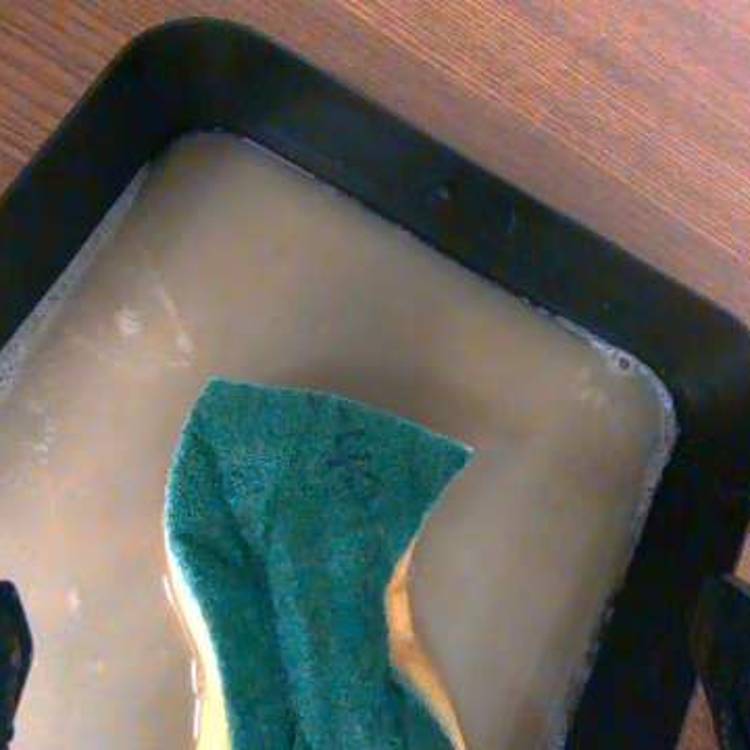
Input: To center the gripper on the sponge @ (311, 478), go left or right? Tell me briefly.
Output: To grasp the sponge @ (311, 478), the jaws have to slide left.
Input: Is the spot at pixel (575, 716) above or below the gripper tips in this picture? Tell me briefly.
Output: In the picture, the spot at pixel (575, 716) is below the gripper tips.
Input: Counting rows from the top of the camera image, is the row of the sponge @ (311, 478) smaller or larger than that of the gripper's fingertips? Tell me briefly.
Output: The row number is smaller for the sponge @ (311, 478).
